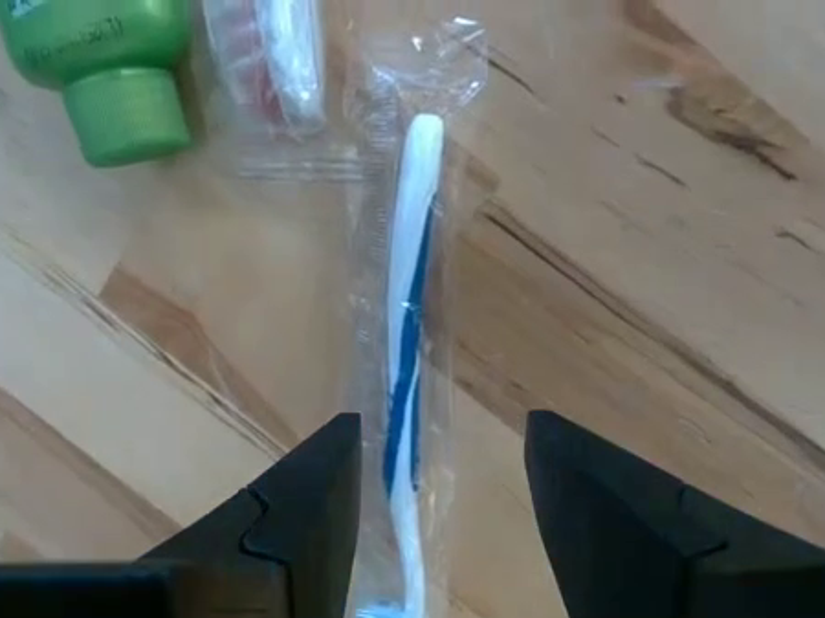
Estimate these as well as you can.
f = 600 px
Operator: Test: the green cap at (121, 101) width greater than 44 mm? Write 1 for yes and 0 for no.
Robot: 0
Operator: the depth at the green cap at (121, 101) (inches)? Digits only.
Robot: 4.6
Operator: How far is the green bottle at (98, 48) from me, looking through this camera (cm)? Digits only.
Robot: 11.2
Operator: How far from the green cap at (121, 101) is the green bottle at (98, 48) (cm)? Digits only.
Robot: 1.0
